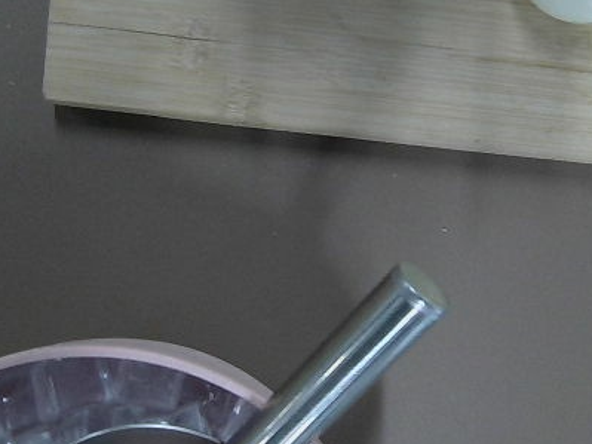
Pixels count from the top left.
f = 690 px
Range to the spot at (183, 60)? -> Its depth is about 11.6 inches.
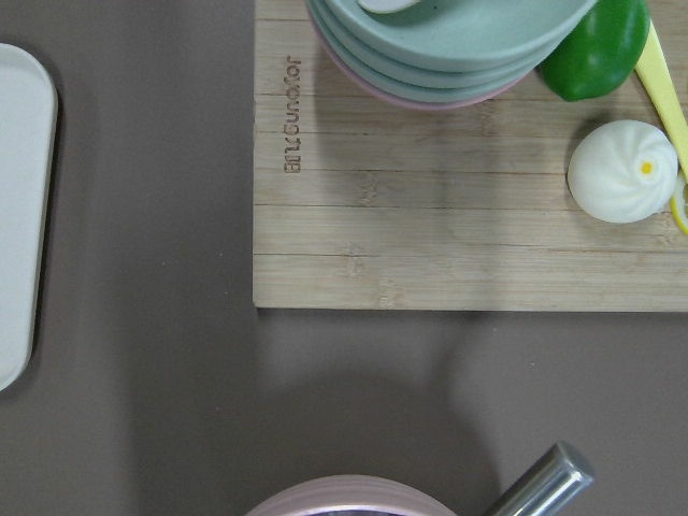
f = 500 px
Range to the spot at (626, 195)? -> Its depth is about 11.0 inches.
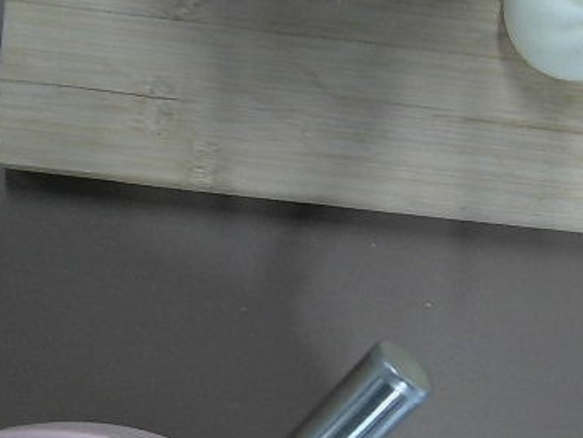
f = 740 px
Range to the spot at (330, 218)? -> Its depth is about 12.4 inches.
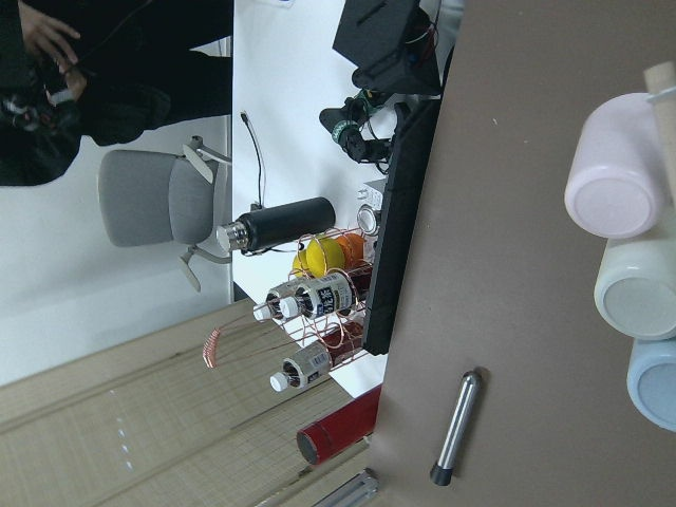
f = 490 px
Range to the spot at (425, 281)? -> Its depth is about 26.2 inches.
